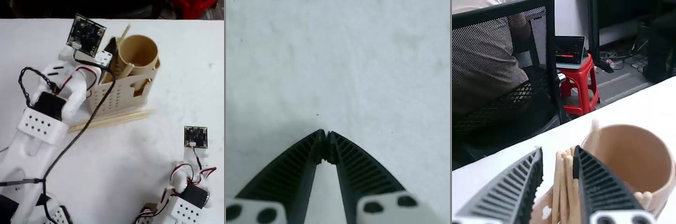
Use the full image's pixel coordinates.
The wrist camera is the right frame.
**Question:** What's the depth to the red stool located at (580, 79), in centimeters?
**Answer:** 102.8 centimeters

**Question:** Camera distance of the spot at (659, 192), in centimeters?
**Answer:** 16.2 centimeters

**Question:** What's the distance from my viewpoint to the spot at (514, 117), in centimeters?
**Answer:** 73.3 centimeters

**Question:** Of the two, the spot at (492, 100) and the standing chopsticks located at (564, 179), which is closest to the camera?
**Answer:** The standing chopsticks located at (564, 179)

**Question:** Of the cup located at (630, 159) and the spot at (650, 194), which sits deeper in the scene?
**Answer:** The cup located at (630, 159)

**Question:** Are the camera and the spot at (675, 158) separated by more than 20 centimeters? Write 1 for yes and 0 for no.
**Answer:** 1

